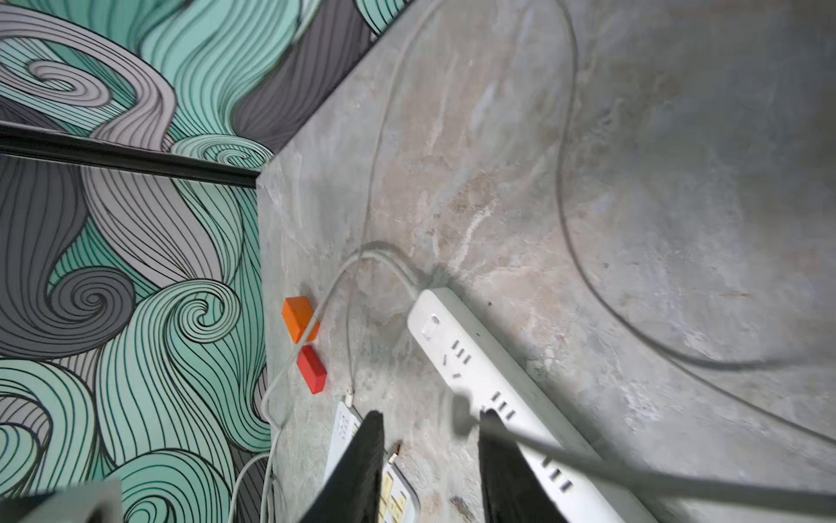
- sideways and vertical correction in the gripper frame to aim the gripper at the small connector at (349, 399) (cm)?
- Left by 9.0 cm, down by 20.1 cm.
